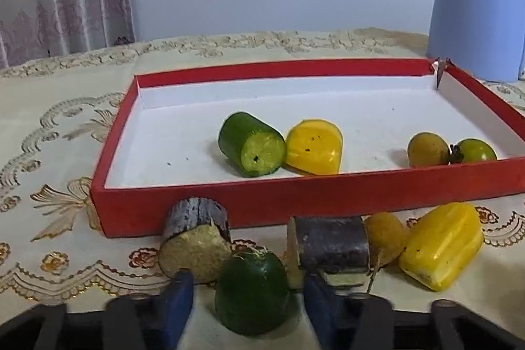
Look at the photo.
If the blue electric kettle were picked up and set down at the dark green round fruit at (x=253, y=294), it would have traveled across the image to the left.
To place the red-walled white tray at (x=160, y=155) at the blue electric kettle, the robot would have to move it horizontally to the right in the image.
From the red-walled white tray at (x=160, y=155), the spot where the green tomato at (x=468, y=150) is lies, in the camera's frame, 21.0 centimetres right, 0.1 centimetres up and 6.0 centimetres back.
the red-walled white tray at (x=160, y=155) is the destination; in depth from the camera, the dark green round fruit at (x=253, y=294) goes farther
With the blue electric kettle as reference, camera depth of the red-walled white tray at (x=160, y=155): closer.
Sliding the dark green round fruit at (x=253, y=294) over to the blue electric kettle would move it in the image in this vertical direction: up.
